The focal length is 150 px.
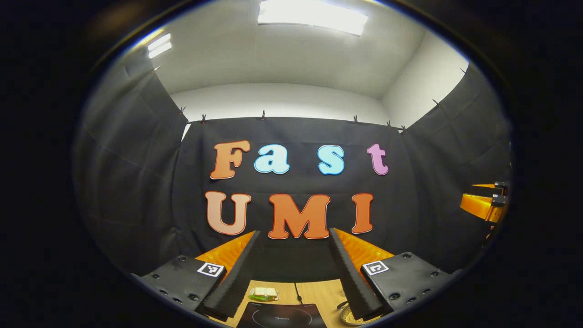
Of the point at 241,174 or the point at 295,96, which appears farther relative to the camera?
the point at 295,96

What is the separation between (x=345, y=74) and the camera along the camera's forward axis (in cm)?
183.4

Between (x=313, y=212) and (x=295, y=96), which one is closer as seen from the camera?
(x=313, y=212)

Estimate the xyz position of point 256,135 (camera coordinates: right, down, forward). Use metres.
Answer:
(-0.246, -0.253, 1.035)

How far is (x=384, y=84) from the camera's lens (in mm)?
1784

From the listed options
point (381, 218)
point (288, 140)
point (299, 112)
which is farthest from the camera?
point (299, 112)

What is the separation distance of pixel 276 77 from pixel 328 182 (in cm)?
229.3

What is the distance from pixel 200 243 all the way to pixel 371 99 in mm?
3289

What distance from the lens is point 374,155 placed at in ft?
2.99

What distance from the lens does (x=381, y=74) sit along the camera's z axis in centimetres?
159.9

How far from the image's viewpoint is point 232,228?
0.75 meters

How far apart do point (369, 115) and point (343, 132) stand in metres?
1.49

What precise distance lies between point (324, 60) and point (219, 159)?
7.223 ft

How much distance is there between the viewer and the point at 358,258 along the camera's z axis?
80 millimetres

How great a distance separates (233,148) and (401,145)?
4.279ft

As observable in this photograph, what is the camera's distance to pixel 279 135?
1.03m

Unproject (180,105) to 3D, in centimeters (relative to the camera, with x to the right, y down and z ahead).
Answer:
(-214.1, -135.9, 200.9)

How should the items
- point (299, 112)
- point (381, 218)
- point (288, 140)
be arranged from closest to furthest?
1. point (381, 218)
2. point (288, 140)
3. point (299, 112)

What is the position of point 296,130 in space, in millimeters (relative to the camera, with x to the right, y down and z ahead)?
(50, -301, 1052)

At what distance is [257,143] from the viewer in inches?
39.34

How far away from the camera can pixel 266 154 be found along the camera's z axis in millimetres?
953

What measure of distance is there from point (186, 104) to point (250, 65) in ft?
4.73
